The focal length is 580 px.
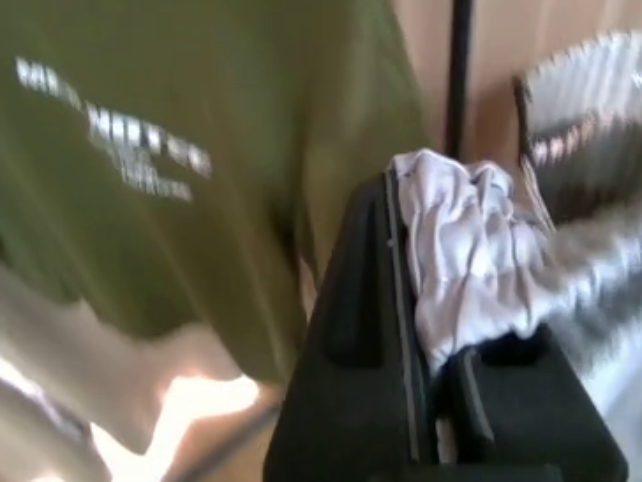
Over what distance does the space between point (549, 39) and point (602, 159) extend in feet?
0.835

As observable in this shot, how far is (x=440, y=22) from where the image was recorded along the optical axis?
0.786 metres

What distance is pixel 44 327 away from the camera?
74.6cm

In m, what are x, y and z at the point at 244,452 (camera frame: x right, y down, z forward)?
(-0.131, 0.362, 1.024)

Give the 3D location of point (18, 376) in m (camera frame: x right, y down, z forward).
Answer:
(-0.377, 0.169, 0.759)

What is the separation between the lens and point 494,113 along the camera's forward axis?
1.032m

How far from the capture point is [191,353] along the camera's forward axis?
97.5 centimetres

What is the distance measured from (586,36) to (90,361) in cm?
105.0

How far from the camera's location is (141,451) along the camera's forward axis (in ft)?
3.343

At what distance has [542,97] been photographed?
2.994 feet

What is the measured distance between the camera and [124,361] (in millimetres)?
898

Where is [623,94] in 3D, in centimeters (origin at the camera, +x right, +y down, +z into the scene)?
(54.2, -26.3, 99.3)

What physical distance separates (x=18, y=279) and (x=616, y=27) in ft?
3.840

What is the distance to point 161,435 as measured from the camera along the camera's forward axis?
3.415 feet

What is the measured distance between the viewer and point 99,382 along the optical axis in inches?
34.23
